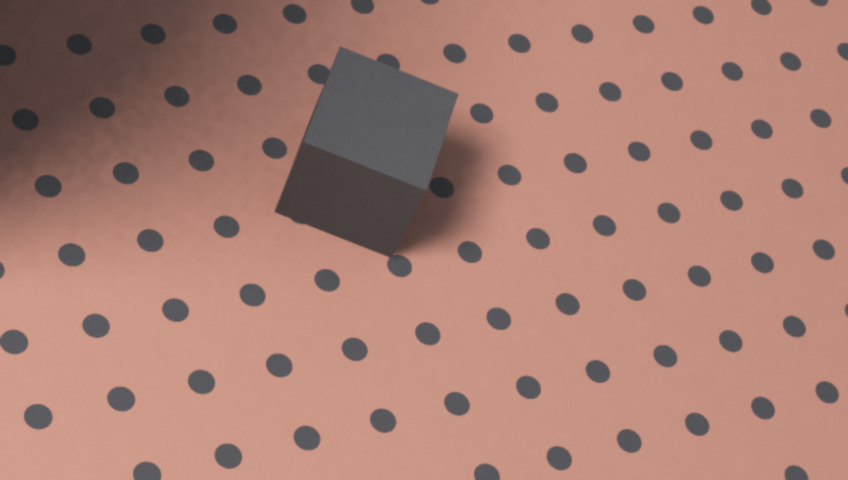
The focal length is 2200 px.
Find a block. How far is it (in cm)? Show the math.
Position in the image: (367, 153)
Edge pixels: (336, 235), (400, 71)
Span in pixels = sqrt((400 - 336)^2 + (235 - 71)^2) = 176 px
Actual span: about 7.0 cm
Depth = focal length * actual span / span in pixels = 2200 * 7.0 / 176 = 87.5 cm
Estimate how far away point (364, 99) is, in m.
0.85
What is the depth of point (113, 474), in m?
0.80
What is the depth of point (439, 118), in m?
0.86
